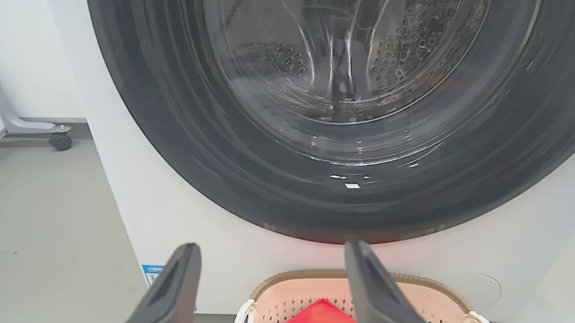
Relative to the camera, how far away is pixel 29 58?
33.91 inches

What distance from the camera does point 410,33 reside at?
37.3cm

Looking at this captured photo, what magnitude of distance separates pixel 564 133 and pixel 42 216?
935 mm

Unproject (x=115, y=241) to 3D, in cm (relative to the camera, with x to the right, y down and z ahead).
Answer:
(-35.2, 16.6, 72.6)

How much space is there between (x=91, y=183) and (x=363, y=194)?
2.551ft

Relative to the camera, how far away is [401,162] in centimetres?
38.4

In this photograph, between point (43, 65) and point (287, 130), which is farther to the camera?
point (43, 65)

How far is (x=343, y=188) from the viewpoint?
383 millimetres

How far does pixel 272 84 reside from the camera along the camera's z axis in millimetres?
401

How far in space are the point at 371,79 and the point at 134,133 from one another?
0.26 meters

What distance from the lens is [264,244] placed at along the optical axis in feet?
1.53

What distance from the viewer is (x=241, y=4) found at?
356 mm

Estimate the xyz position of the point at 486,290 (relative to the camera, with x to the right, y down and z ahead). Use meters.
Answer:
(0.269, 0.175, 0.495)

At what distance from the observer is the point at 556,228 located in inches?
17.15

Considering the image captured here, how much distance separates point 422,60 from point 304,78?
4.71 inches

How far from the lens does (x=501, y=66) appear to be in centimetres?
35.6

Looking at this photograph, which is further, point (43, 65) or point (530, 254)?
point (43, 65)

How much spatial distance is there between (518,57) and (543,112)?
0.184 feet

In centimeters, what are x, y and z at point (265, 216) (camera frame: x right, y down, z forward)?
(-2.3, 6.1, 39.7)

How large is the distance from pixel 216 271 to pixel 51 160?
2.573 ft

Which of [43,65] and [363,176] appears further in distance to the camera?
[43,65]
